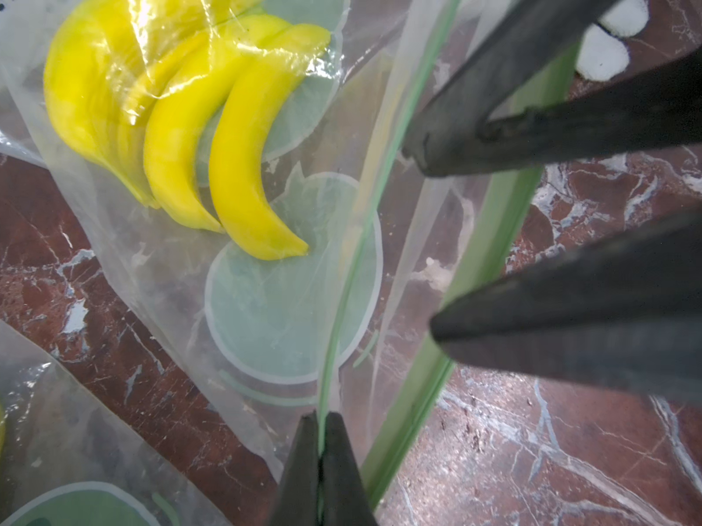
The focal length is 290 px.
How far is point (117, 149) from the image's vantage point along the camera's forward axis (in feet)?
0.512

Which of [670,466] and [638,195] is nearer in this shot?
[670,466]

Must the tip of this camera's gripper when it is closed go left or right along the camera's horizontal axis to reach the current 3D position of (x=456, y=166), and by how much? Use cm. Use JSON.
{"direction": "right", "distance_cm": 3.5}

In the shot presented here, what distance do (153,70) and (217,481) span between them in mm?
217

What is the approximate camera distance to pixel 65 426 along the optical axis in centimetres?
15.5

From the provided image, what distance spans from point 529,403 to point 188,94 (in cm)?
24.7

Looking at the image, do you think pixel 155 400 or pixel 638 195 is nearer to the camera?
pixel 155 400

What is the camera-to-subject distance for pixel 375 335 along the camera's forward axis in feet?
0.569

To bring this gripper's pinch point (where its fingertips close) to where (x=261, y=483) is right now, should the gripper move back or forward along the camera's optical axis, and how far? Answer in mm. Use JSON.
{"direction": "forward", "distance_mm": 61}

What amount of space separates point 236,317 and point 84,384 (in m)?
0.101

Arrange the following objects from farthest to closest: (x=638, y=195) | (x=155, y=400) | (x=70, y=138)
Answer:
(x=638, y=195)
(x=155, y=400)
(x=70, y=138)

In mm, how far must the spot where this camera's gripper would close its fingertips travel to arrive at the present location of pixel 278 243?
97

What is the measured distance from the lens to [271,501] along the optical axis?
15.4cm

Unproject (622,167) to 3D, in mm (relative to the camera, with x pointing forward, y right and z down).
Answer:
(203, 169, -57)

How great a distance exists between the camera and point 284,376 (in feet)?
0.536

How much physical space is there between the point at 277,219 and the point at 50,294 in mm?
162

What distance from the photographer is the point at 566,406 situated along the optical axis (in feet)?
0.559

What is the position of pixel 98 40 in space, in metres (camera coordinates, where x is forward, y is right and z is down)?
(0.139, -0.131, -0.108)

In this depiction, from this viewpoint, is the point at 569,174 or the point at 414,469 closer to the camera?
the point at 414,469

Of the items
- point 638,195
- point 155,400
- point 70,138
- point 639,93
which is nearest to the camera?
point 639,93

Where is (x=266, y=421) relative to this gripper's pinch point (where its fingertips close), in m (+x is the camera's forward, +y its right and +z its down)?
(0.066, -0.038, 0.033)

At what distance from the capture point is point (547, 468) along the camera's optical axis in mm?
163

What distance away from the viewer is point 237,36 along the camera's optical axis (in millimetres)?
167

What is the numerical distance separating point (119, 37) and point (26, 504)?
24.5 cm

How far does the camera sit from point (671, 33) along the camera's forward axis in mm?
227

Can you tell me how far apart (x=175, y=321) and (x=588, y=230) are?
256mm

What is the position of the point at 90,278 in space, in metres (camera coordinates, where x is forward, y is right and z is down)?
(0.178, -0.172, 0.010)
